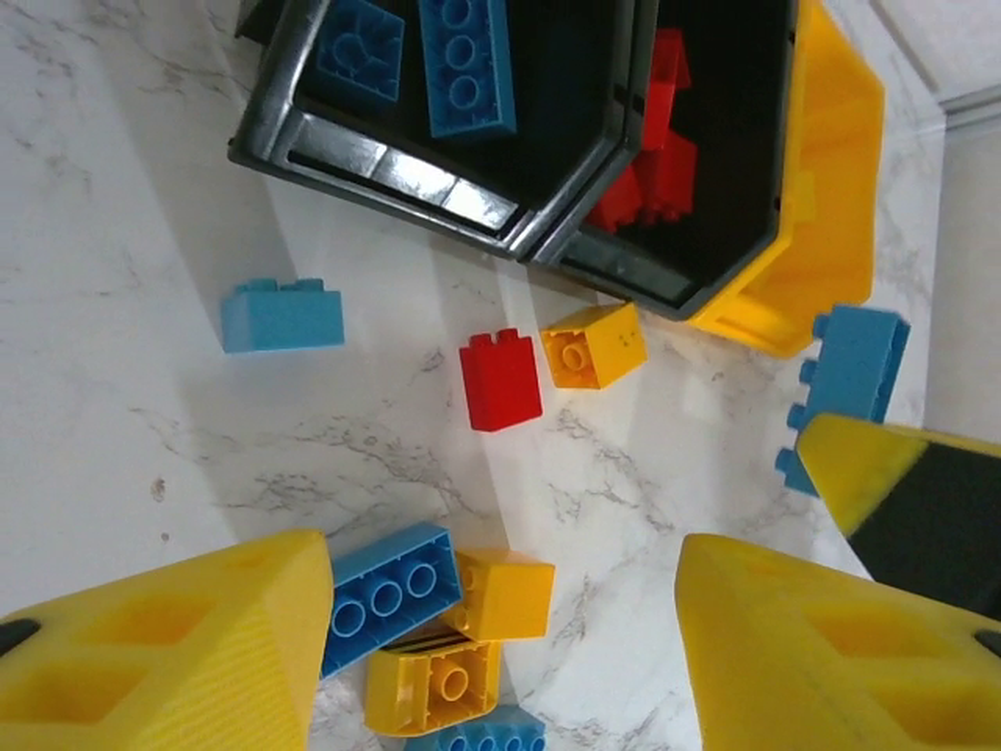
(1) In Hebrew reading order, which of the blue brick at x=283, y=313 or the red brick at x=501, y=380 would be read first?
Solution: the red brick
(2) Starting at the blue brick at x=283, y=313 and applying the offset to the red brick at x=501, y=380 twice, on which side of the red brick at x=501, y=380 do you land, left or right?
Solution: right
